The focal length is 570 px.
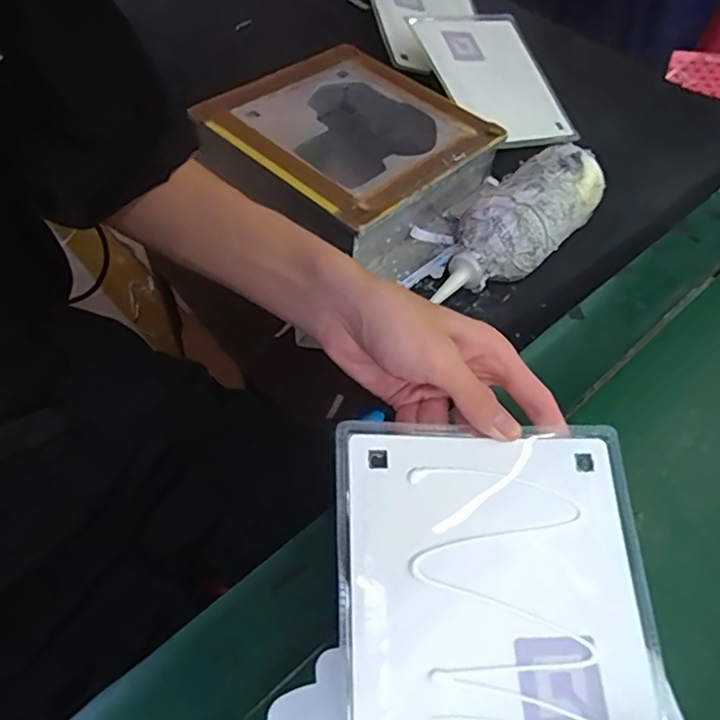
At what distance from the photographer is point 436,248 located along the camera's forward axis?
50.8 cm

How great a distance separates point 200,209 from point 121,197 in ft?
0.18

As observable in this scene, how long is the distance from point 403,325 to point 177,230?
0.589 ft

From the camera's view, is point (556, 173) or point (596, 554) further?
point (556, 173)

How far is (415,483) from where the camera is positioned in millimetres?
294

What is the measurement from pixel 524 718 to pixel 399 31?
63.4 cm

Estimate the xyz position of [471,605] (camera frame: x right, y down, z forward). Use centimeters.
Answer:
(5.3, 11.6, 27.1)

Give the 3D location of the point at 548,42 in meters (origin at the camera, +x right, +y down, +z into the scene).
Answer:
(0.254, -0.428, 0.773)

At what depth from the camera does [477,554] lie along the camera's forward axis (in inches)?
11.10

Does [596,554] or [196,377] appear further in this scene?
[196,377]

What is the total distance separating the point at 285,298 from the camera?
339mm

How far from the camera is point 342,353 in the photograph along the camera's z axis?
32.9cm

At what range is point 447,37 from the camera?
594 mm

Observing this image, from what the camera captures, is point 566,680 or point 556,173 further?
point 556,173

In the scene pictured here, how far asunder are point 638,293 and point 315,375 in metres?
0.54

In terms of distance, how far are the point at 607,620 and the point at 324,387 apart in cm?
65.9

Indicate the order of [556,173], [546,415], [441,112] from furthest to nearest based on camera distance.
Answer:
[441,112]
[556,173]
[546,415]

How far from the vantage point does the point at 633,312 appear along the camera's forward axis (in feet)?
1.48

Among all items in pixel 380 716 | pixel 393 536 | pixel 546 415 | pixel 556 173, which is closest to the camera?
pixel 380 716

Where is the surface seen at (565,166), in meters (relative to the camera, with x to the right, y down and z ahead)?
(0.171, -0.160, 0.476)

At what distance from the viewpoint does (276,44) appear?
0.79 meters

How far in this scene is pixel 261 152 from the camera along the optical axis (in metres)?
0.47

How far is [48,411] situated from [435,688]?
35.0 centimetres
